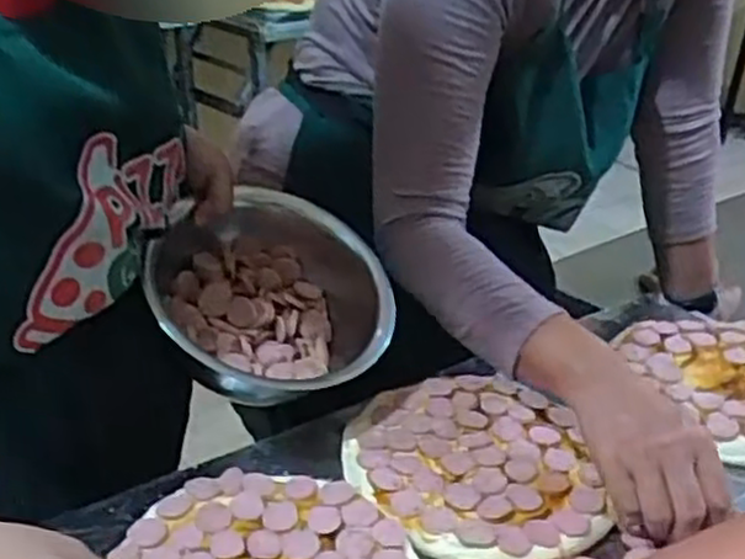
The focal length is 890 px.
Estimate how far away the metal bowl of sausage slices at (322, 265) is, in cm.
69.9
